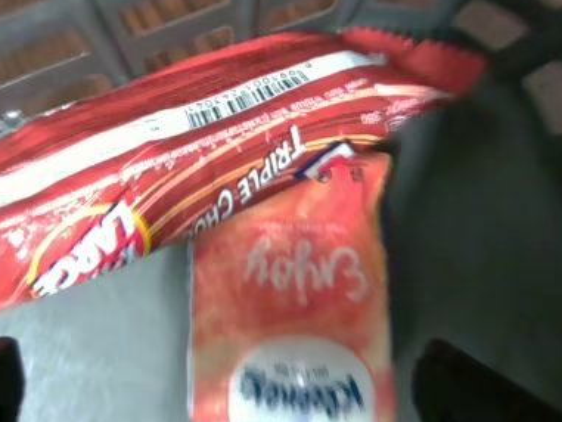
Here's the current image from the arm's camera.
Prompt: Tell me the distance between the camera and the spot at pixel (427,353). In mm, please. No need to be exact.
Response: 98 mm

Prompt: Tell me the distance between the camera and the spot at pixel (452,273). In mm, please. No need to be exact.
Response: 156 mm

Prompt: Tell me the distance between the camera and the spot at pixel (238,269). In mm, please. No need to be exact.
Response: 119 mm

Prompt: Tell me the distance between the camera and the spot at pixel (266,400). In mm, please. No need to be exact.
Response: 116 mm

